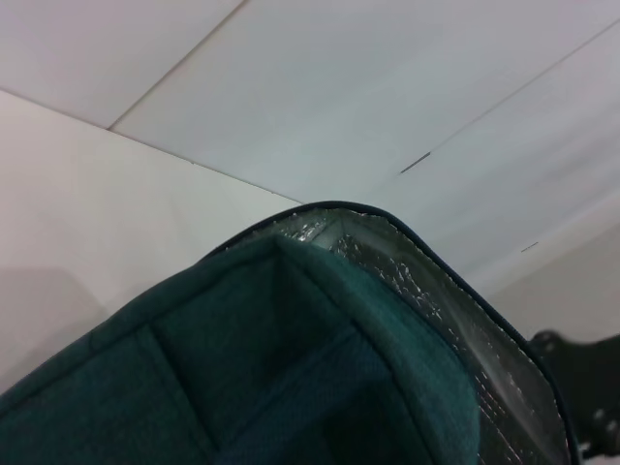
Operator: Need the farther of pixel x=34, y=263 and pixel x=570, y=28 from the camera.
Robot: pixel x=570, y=28
Operator: Work out which of pixel x=153, y=149 and pixel x=584, y=227 is closer to the camera.
Robot: pixel x=153, y=149
Operator: What's the z-distance of pixel x=69, y=62 from the camera, in m? Round it.
Robot: 0.39 m
